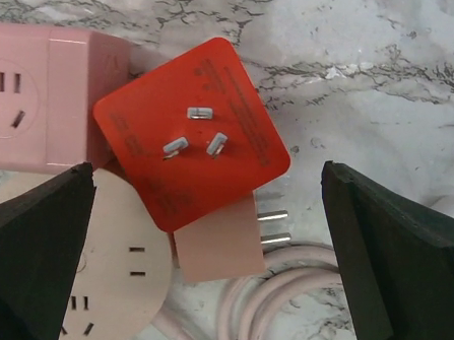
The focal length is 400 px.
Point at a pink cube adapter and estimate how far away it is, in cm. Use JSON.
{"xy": [22, 83], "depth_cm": 15.4}
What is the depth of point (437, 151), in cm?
21.3
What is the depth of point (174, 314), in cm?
22.9
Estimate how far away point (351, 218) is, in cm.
11.8
